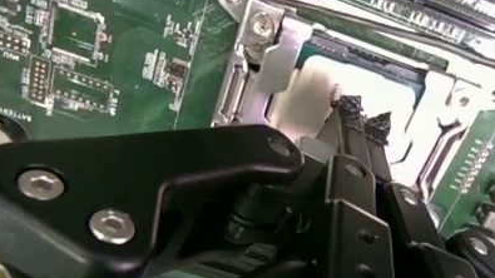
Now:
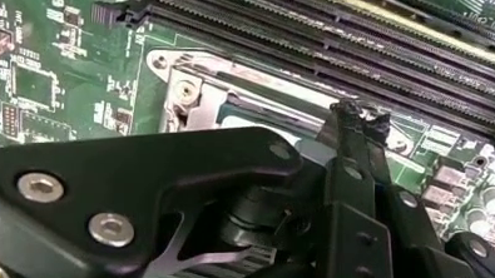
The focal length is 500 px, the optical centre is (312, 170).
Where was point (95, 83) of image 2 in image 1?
[151, 26]
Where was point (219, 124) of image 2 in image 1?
[299, 69]
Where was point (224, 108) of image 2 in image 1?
[306, 48]
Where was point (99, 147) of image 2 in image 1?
on the gripper
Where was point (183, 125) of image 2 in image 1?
[254, 72]
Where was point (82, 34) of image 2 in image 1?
out of view
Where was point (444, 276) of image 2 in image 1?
on the gripper
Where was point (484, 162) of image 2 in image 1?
out of view
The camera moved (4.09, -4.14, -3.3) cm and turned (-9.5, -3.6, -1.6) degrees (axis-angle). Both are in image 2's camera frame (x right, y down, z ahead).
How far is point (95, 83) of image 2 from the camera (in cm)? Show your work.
Match in image 1: (151, 26)
Lens distortion: small
With the camera's turn undone = (151, 26) rotated by (9.5, 3.6, 1.6) degrees = (181, -70)
Shift in y = -70 − 83 = -153 px
Pixels from centre = -70 − 170 = -240 px
Depth = (focal length × move down − pixels from centre × move ahead) ÷ shift = (500 × (-4.14) − (-240) × (-3.3)) ÷ (-153) = (-2070 − 792) ÷ (-153) = -2862 ÷ (-153) = 18.7 cm
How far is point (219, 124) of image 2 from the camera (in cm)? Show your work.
Match in image 1: (299, 69)
Lens distortion: small
With the camera's turn undone = (299, 69) rotated by (9.5, 3.6, 1.6) degrees = (335, -21)
Shift in y = -21 − 124 = -145 px
Pixels from centre = -21 − 170 = -191 px
Depth = (focal length × move down − pixels from centre × move ahead) ÷ shift = (500 × (-4.14) − (-191) × (-3.3)) ÷ (-145) = (-2070 − 630.3) ÷ (-145) = -2700.3 ÷ (-145) = 18.6 cm
